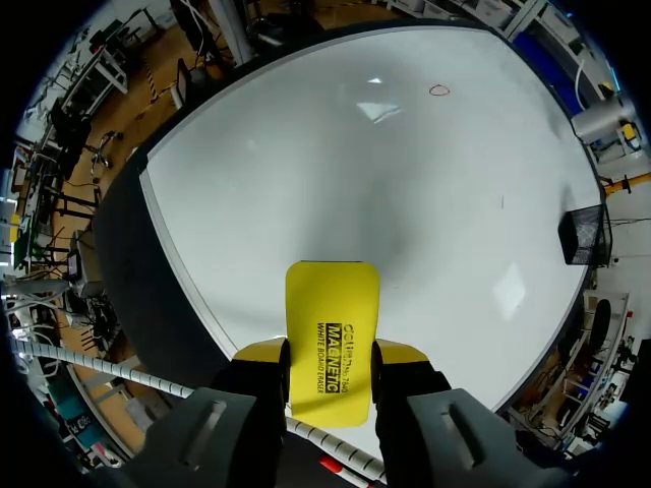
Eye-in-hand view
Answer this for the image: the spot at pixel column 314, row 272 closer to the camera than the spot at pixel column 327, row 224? Yes
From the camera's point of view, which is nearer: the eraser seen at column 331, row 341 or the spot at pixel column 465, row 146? The eraser seen at column 331, row 341
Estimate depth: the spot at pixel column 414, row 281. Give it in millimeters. 185 millimetres
